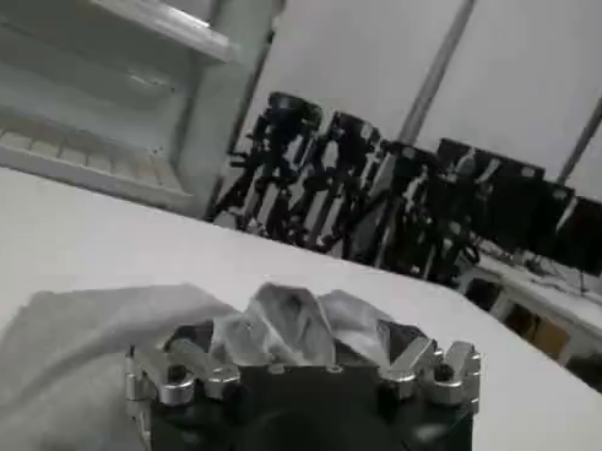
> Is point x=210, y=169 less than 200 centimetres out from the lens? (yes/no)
yes
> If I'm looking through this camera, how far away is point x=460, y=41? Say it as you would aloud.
one hundred ninety-six centimetres
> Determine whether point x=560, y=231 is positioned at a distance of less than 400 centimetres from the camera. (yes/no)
yes
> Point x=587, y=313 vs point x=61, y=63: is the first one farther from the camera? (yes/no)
yes
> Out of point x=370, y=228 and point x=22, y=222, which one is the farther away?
point x=370, y=228
